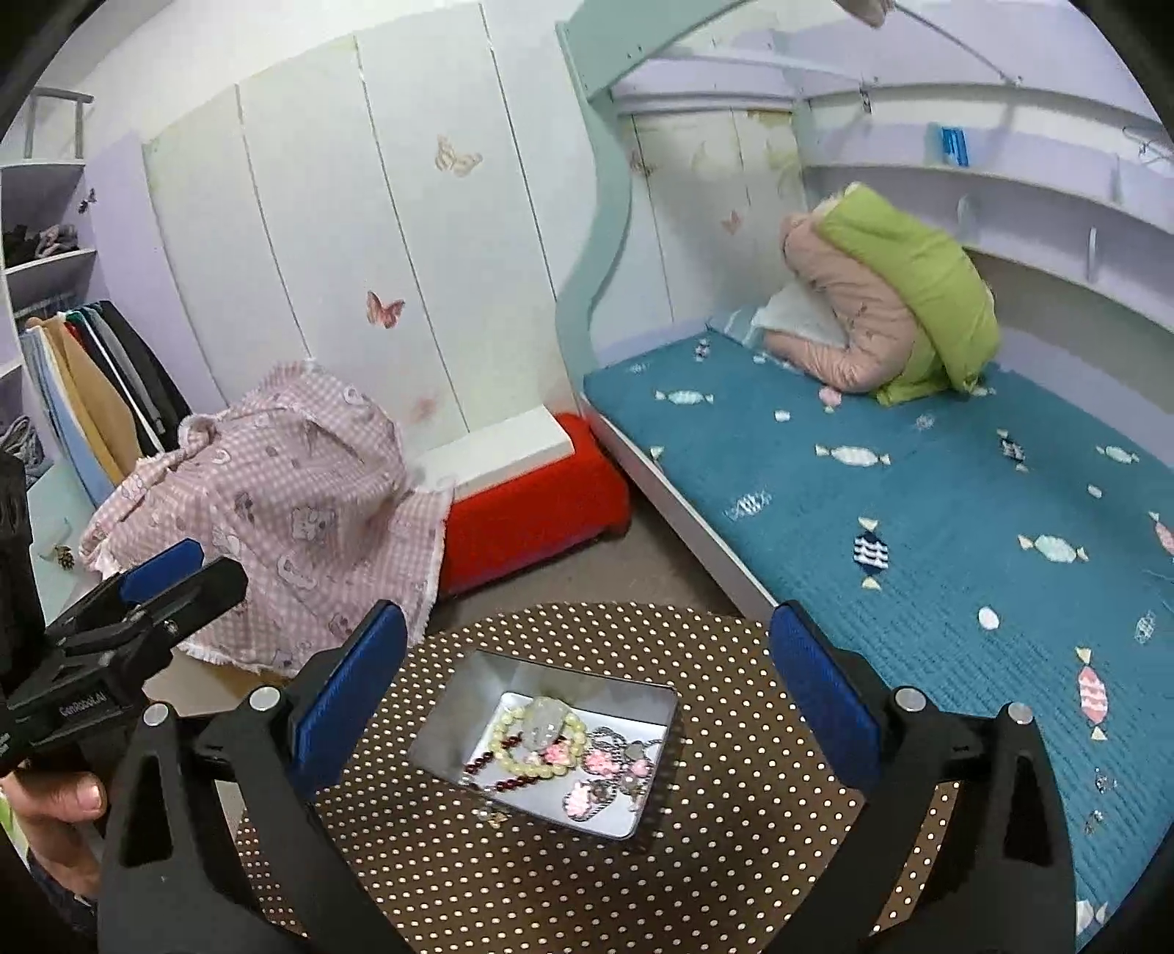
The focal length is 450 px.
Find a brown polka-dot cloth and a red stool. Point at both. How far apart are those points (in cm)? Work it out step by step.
Brown polka-dot cloth: at (756, 809), depth ≈ 20.5 cm
Red stool: at (532, 518), depth ≈ 129.5 cm
Gap in the image plane ≈ 27.1 cm
Depth gap = 129.5 - 20.5 = 109.0 cm
Total distance = √(gap in the image plane² + depth gap²) = √(27.1² + 109.0²) = 112.3 cm
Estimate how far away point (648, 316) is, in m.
1.483
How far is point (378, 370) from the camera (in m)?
1.283
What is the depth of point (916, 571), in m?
0.587
